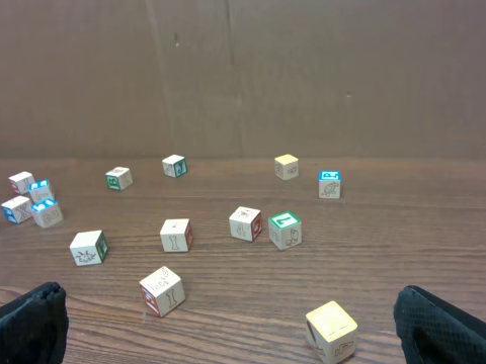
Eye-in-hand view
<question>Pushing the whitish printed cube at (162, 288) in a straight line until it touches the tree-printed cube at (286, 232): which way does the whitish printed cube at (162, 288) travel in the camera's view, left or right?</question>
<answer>right</answer>
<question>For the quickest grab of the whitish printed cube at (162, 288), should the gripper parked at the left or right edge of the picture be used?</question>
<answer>left</answer>
